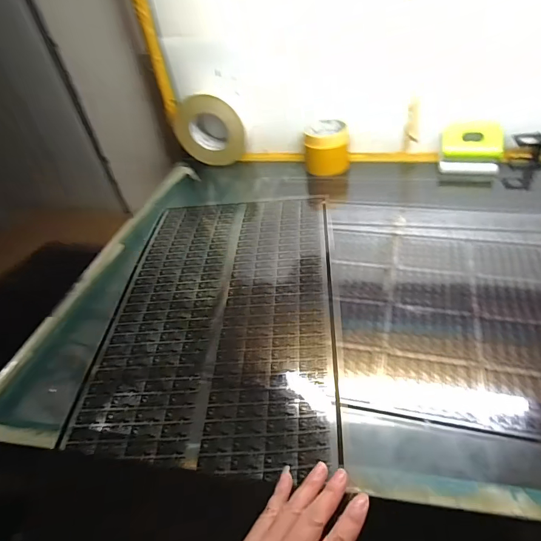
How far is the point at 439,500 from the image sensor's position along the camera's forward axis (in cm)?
31.9

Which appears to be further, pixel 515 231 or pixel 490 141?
pixel 490 141

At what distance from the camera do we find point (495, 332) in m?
0.428

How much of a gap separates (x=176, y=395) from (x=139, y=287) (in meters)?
0.191

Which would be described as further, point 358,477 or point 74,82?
point 74,82

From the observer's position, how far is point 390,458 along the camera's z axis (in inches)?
13.65

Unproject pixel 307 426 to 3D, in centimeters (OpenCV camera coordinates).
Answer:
(3.7, 15.2, 37.7)

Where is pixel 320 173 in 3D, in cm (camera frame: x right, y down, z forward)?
(10.4, -19.5, 78.2)

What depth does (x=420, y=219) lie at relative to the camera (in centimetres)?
61.1

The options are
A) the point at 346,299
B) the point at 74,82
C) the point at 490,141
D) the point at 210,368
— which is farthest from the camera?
the point at 74,82

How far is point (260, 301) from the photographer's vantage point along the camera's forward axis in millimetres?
507

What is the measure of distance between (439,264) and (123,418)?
436 mm

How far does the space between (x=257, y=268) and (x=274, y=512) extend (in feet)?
1.042

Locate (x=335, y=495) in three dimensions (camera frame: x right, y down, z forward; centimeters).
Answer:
(5.2, 17.6, 30.0)

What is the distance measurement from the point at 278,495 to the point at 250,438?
7.0cm

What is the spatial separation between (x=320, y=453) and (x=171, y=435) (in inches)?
5.92

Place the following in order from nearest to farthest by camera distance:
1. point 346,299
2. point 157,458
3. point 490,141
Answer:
1. point 157,458
2. point 346,299
3. point 490,141

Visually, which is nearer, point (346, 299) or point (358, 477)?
point (358, 477)

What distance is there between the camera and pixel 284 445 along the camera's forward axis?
1.205 feet

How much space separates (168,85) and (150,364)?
0.574m

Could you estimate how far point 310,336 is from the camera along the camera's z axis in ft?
1.498

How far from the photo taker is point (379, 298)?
1.610 feet

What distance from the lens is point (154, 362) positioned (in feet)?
1.523
